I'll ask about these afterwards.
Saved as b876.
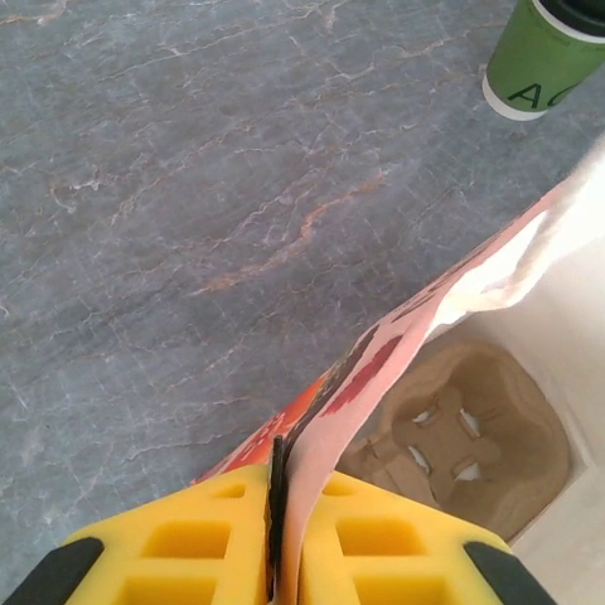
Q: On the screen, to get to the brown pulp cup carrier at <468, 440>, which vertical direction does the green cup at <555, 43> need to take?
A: Down
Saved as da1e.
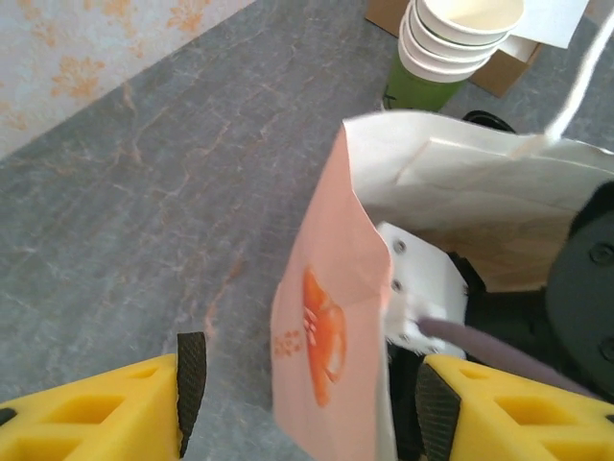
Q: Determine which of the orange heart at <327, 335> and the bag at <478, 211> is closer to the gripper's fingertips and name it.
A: The orange heart
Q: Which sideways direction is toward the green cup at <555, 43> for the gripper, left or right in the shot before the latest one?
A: Right
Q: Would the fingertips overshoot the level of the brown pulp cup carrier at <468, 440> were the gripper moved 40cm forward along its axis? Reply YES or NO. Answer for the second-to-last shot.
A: YES
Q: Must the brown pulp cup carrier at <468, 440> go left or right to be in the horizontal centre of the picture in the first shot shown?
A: Left
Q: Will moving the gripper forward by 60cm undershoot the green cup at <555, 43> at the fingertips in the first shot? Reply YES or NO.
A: NO
